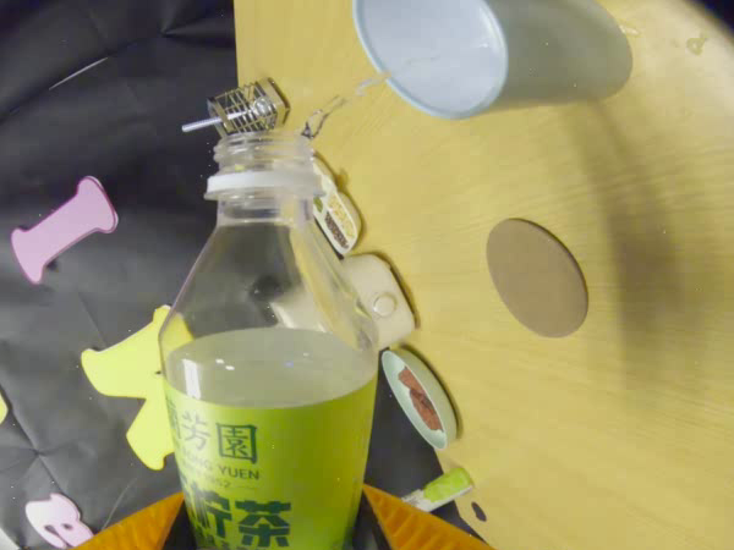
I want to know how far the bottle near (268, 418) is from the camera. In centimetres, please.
~8.4 cm
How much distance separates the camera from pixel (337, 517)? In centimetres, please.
~9.8 cm
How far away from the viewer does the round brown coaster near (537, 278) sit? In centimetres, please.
~32.8 cm
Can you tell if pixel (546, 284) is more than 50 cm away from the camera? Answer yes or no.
no
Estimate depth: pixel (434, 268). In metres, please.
~0.519 m
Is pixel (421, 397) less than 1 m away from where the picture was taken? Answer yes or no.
yes
